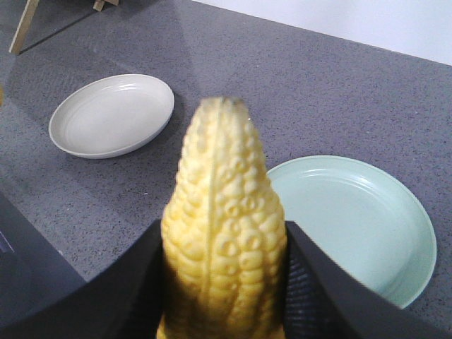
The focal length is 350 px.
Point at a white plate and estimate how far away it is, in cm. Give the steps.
Position in the image: (114, 116)
Opposite edges: (50, 137), (173, 96)
Apparent size = sqrt((173 - 50)^2 + (137 - 96)^2) = 130 px
Physical size ≈ 20.6 cm
Distance = focal length * physical size / apparent size = 350 * 20.6 / 130 = 55.5 cm
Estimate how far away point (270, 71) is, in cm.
63.6
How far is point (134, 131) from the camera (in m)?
0.578
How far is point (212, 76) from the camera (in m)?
0.660
